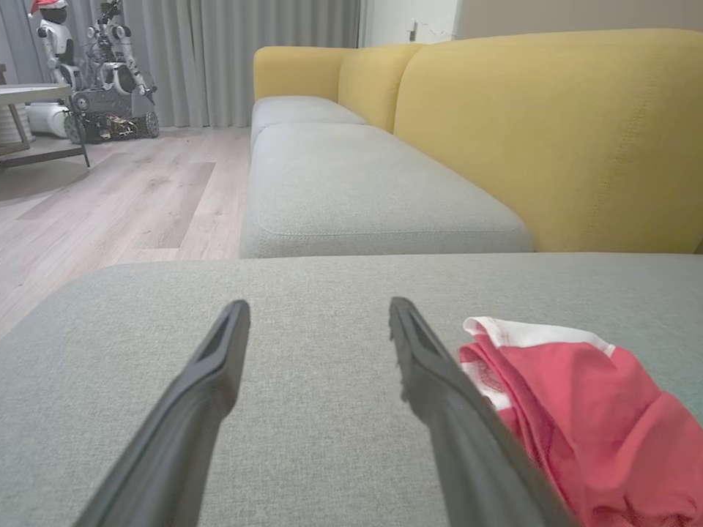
**how far apart pixel (100, 439) and pixel (272, 107)
(Unit: m) No need to be exact.**
They're about 2.1 m apart.

**quick check: pixel (209, 157) or pixel (146, 193) closer to cam?**
Pixel (146, 193).

**How far is pixel (564, 157) from where the picture was taken, in m? No need to be exact.**
Depth: 0.7 m.

**Give me the depth of pixel (67, 190). (Unit: m) No need to be exact.**
Close to 1.6 m.

**What's the distance from my viewpoint to pixel (100, 439), in m? No need to be exact.**
Approximately 0.2 m.

**Need the closer of pixel (476, 492) and pixel (272, 107) to the camera.**
Pixel (476, 492) is closer.

**Next, the distance between pixel (476, 492) and pixel (564, 157). (Unit: m) No need to be exact.**
It comes to 0.8 m.

